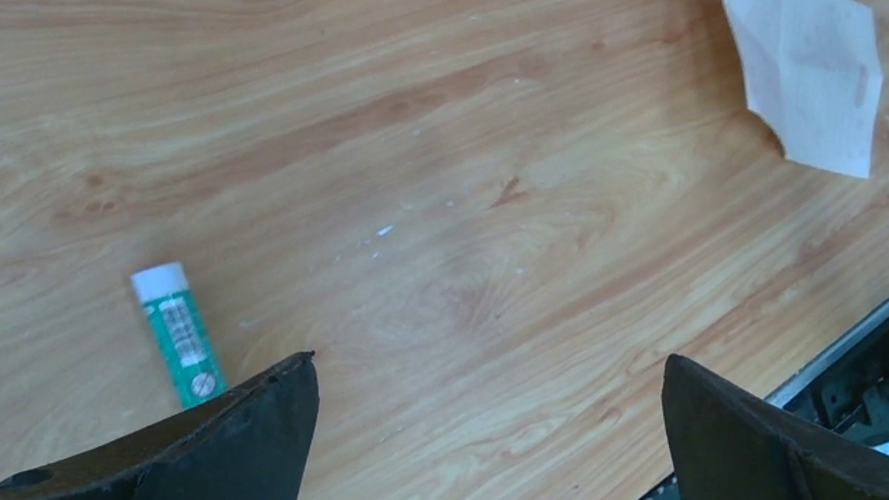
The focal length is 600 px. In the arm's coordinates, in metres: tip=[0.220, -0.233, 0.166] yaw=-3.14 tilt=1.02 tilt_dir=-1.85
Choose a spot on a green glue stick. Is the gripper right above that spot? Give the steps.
Green glue stick: pixel (158, 283)
Where the gripper would land: (354, 348)
Error right in the image ≈ -0.085 m
Error up in the image ≈ 0.026 m
Image right, in the arm's axes = (cos(yaw), sin(yaw)) = (cos(-3.14), sin(-3.14)) = (-1.000, -0.002)
Image up, in the arm's axes = (-sin(yaw), cos(yaw)) = (0.002, -1.000)
Move = error right · image right + error up · image up = -0.085 · (-1.000, -0.002) + 0.026 · (0.002, -1.000) = (0.085, -0.026) m
Target = tip + move = (0.220, -0.233) + (0.085, -0.026) = (0.305, -0.259) m
Distance to move = √(0.085² + (-0.026)²) = 0.089 m
Lined up (within 0.02 m)? 0.089 ≥ 0.02, so no
